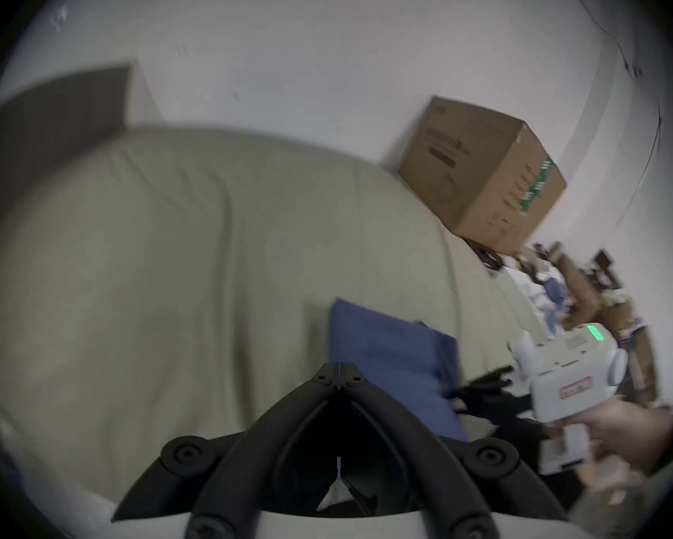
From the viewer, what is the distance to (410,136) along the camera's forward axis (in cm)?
100.9

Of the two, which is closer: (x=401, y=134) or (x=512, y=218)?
(x=512, y=218)

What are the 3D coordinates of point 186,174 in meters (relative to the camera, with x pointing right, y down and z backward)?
(-0.340, -0.214, -0.397)

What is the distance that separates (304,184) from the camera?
53.3 centimetres

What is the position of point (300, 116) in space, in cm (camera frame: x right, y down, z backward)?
(-17.2, -71.4, -87.0)

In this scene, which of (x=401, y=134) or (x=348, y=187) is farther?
(x=401, y=134)

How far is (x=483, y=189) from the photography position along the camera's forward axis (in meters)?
0.608

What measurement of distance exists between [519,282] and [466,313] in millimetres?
299

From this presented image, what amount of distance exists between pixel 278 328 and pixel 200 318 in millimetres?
89

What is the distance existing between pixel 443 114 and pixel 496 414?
3.744ft

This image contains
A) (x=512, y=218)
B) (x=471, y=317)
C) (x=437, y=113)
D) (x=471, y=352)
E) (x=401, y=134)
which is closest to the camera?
(x=471, y=352)

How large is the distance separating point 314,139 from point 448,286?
3.040ft

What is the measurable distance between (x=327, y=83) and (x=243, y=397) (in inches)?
44.59

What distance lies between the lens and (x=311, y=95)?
805mm

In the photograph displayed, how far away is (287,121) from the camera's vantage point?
87.5 cm

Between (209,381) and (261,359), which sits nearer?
(209,381)

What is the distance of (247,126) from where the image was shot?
85.0cm

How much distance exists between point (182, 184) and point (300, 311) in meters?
0.371

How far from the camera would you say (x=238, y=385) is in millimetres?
179

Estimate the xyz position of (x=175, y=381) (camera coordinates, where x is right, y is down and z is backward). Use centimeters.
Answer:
(-15.1, 10.4, -15.4)

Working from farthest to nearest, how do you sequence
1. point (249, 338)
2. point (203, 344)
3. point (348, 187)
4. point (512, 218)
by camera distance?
point (512, 218) > point (348, 187) > point (249, 338) > point (203, 344)

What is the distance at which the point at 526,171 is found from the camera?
55.0cm

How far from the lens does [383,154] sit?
3.519 ft
